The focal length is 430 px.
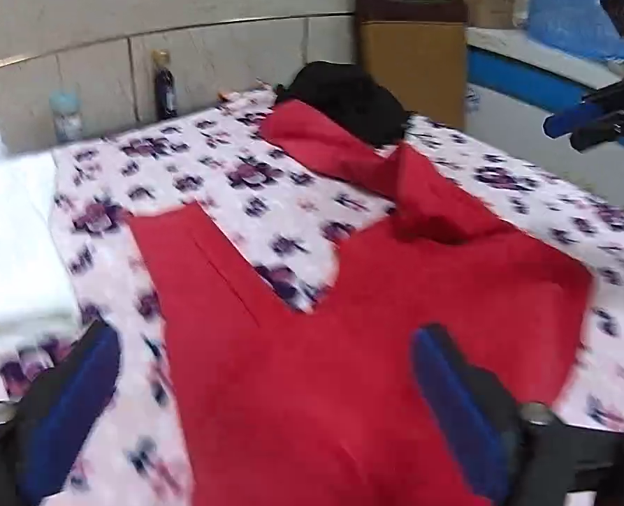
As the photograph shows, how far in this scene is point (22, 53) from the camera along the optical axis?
1.675 ft

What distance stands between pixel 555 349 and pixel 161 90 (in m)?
0.708

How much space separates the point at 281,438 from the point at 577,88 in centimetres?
114.4

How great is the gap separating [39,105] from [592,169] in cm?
130.9

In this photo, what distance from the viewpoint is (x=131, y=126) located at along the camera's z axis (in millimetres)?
710

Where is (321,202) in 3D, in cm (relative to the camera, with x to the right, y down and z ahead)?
(1.1, -5.8, 48.7)

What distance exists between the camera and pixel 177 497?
0.218 meters

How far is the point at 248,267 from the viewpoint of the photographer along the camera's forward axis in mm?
381

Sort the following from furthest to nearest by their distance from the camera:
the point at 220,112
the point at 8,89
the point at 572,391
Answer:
1. the point at 220,112
2. the point at 8,89
3. the point at 572,391

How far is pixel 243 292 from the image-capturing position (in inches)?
13.89

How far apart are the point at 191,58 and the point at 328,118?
1.023ft

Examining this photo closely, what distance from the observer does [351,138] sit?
579 mm

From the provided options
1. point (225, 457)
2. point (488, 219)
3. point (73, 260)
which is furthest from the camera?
point (488, 219)

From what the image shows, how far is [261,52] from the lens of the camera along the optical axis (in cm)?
81.1

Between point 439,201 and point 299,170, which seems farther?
point 299,170

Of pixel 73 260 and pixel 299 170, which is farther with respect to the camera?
pixel 299 170

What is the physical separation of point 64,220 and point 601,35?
1.342 meters

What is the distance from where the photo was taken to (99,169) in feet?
1.728

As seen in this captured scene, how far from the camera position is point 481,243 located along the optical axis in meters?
0.414

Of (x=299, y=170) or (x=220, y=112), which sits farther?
(x=220, y=112)

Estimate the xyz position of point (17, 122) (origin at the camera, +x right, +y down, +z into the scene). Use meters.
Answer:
(-0.484, -0.207, 0.561)

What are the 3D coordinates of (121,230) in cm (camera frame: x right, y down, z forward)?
(-20.0, -2.1, 42.2)

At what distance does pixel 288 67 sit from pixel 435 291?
2.271ft
